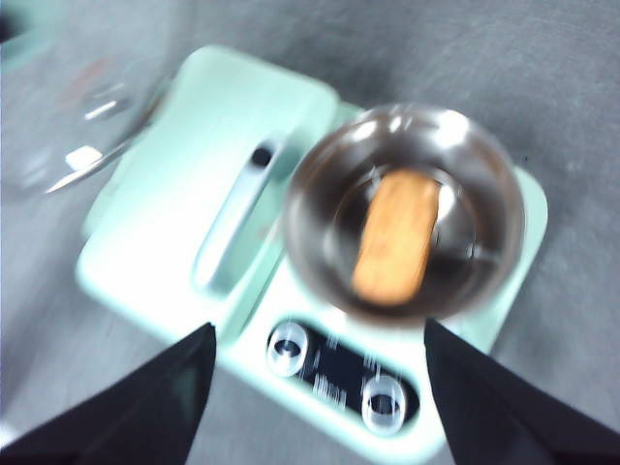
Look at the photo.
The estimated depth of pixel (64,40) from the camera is 0.577 metres.
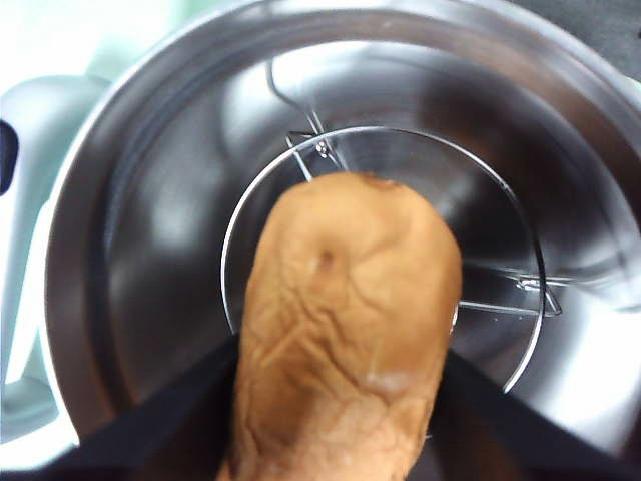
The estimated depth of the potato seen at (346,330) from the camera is 0.080 metres.
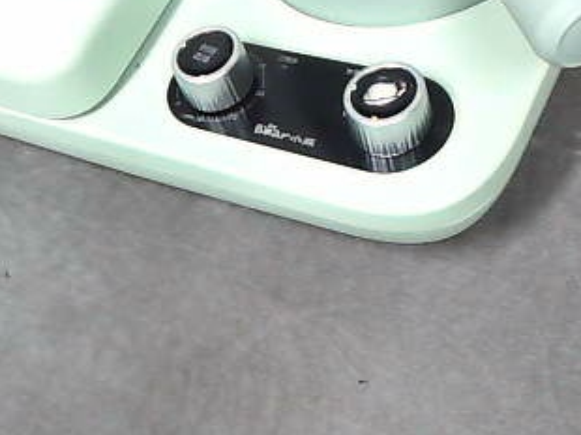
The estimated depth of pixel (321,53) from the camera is 0.390 metres.
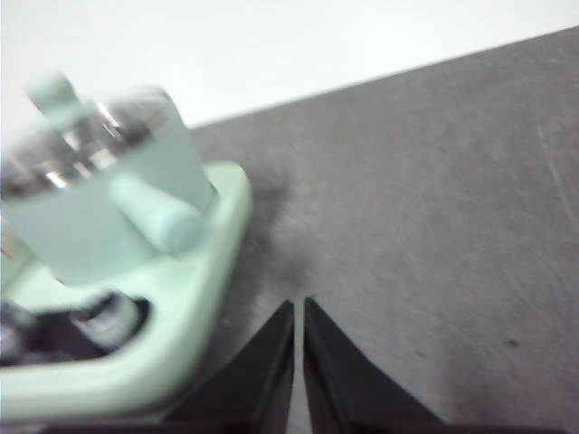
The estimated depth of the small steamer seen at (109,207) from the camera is 0.281 metres.
